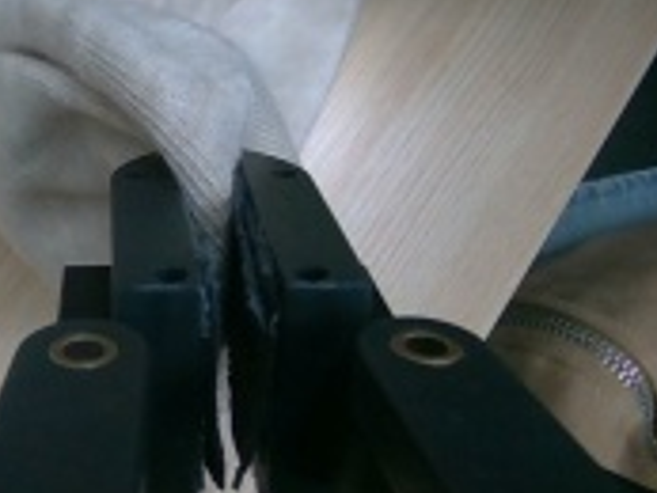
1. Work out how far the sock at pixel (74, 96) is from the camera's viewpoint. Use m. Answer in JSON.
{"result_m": 0.121}
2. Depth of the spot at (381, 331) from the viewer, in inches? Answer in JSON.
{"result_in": 3.2}
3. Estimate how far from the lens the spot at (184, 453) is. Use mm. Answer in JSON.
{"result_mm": 85}
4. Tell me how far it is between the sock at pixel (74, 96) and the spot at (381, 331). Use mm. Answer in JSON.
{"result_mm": 66}
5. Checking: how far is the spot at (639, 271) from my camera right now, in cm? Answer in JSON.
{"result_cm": 29.1}
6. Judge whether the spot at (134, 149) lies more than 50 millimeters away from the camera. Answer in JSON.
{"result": true}
